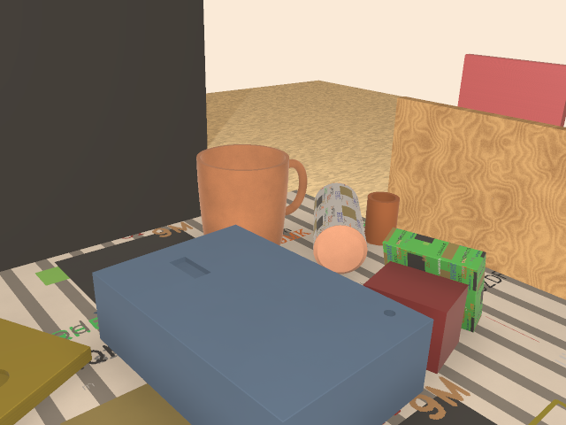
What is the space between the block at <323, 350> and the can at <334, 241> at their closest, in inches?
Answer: 3 in
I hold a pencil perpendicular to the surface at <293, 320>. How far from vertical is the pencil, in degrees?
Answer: 0°
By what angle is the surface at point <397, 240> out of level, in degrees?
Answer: 21°
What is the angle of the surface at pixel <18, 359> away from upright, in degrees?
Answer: 90°
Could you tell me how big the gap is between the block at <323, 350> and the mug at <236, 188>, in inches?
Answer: 2 in
